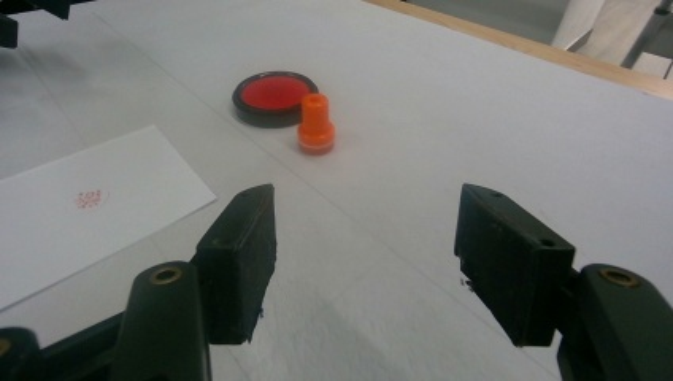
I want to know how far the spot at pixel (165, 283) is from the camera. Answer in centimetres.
6.5 cm.
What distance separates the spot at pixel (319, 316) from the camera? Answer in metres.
0.160 m.
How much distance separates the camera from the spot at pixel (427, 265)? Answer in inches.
7.0 in.
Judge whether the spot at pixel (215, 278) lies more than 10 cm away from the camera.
No.
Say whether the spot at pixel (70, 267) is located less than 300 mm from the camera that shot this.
Yes.
